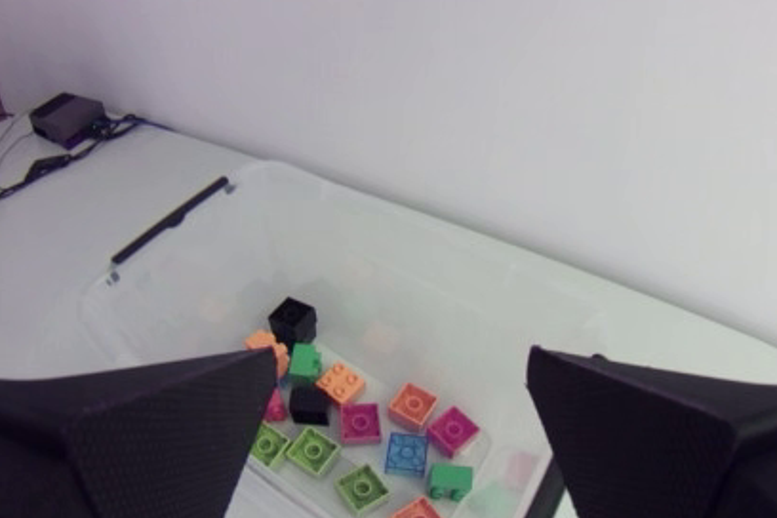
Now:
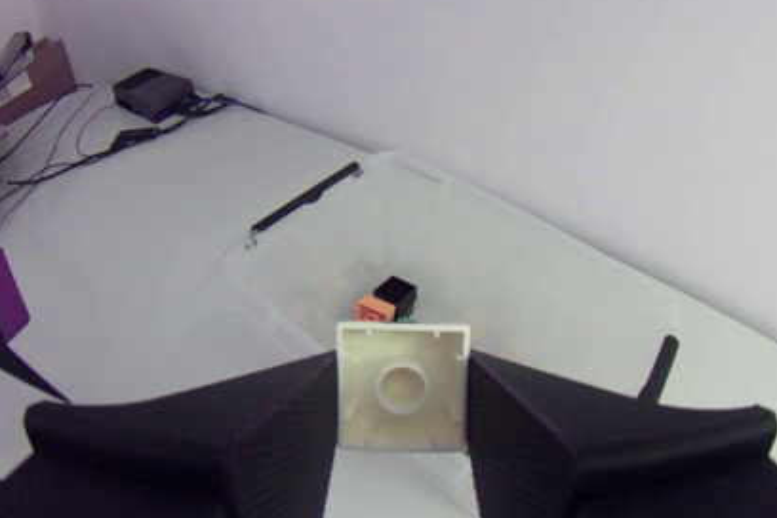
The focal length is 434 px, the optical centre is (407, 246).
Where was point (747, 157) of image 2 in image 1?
[685, 132]
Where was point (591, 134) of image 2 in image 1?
[506, 122]
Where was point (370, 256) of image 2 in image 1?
[262, 276]
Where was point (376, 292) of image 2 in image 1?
[270, 317]
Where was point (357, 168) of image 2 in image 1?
[226, 183]
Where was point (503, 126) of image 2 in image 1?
[410, 122]
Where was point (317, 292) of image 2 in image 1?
[202, 323]
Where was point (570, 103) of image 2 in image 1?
[480, 90]
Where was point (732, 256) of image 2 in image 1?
[677, 242]
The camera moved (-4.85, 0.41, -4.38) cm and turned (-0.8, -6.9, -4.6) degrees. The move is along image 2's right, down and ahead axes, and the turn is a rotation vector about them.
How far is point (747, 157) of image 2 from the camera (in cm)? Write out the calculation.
Match in image 1: (685, 132)
Lens distortion: too large to triangulate
Estimated depth ≈ 36.5 cm
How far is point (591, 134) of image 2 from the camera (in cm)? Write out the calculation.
Match in image 1: (506, 122)
Lens distortion: too large to triangulate
Estimated depth ≈ 47.4 cm
